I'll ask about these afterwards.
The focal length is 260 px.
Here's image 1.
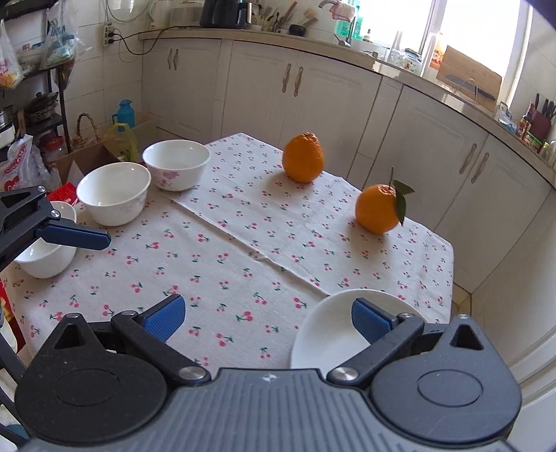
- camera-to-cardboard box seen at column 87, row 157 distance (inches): 34.5
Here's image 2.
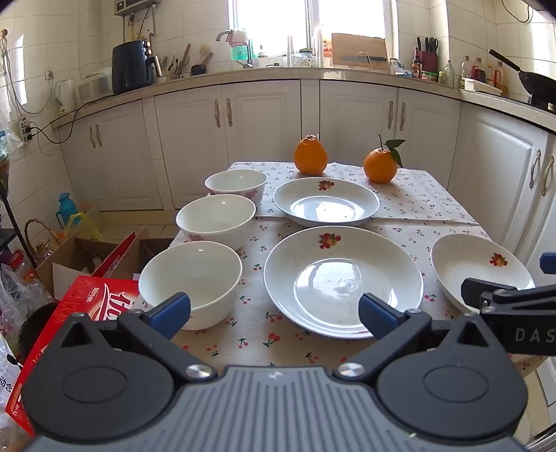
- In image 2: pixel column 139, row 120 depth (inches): 46.2
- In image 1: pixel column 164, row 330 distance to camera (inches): 4.2
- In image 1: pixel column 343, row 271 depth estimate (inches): 13.5
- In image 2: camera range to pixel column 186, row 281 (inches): 11.2
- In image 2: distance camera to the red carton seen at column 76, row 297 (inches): 18.1
